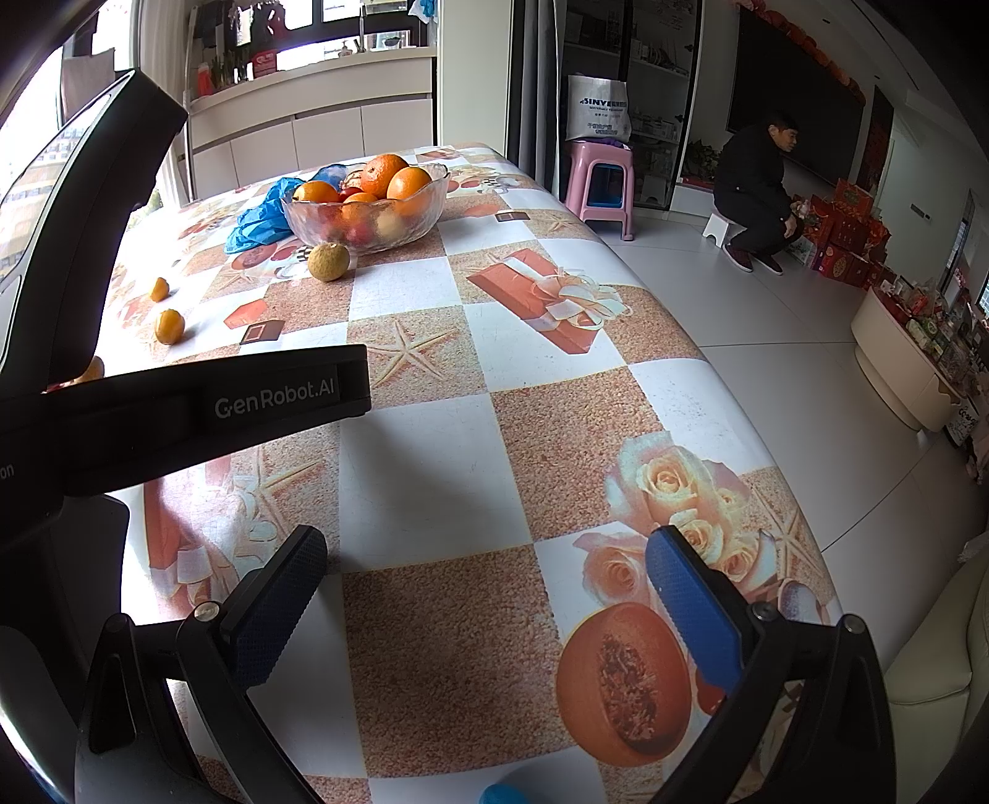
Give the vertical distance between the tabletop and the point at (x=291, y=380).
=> ~58 mm.
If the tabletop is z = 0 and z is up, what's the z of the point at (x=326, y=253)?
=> ~20 mm.
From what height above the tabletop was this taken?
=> ~118 mm.
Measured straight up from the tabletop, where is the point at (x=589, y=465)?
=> ~0 mm.
